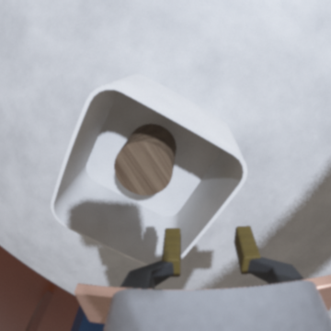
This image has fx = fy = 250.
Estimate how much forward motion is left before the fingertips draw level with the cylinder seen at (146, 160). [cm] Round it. 6 cm
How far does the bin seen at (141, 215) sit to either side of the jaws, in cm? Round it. 6 cm to the left
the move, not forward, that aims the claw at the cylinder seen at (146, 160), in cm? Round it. 4 cm to the left, 2 cm up
